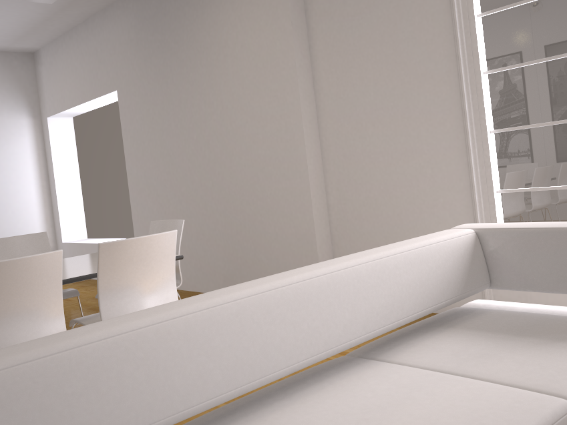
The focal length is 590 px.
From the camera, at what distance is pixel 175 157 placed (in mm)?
6550

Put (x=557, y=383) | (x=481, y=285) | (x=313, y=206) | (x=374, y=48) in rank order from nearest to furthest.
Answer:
1. (x=557, y=383)
2. (x=481, y=285)
3. (x=374, y=48)
4. (x=313, y=206)

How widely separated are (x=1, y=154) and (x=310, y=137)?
584cm

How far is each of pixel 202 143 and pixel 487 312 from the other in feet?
13.9

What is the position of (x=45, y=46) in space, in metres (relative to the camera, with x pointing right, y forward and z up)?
(-3.57, 8.84, 2.49)

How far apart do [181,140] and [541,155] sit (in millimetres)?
3863

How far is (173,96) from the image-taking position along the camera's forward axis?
644 centimetres

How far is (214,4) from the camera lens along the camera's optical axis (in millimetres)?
5708

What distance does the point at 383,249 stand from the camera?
215 cm

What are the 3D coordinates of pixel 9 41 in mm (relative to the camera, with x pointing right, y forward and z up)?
(-3882, 8375, 2435)

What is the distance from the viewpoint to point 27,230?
9.09 meters

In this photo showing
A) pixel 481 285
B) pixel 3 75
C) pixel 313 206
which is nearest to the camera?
pixel 481 285

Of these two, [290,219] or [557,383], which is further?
[290,219]

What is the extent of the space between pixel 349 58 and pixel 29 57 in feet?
20.9

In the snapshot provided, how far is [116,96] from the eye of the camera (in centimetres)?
782

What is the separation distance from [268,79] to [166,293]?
253 centimetres

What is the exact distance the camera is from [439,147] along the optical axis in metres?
4.26

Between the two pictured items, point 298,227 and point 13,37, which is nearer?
point 298,227

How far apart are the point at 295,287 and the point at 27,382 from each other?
782 mm

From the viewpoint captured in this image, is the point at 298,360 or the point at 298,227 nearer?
the point at 298,360

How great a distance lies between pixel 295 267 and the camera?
532 centimetres

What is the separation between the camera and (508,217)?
3998 millimetres

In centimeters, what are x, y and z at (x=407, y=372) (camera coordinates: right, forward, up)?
(38, 183, -49)
